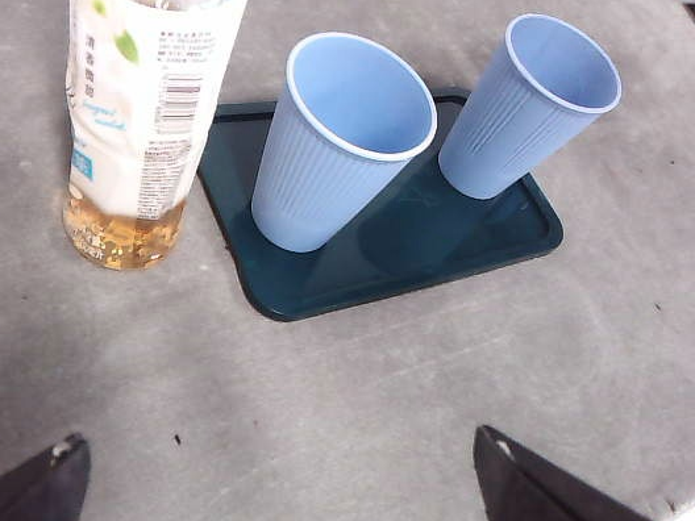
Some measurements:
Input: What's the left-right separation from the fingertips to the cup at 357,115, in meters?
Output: right: 0.042
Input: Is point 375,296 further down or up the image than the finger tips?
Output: up
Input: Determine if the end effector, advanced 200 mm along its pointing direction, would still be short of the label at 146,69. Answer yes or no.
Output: no
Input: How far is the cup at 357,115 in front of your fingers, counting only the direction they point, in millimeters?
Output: 266
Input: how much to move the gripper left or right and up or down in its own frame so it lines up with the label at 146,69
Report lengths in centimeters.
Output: left: 5.2, up: 7.5
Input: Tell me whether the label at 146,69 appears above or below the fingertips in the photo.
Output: above
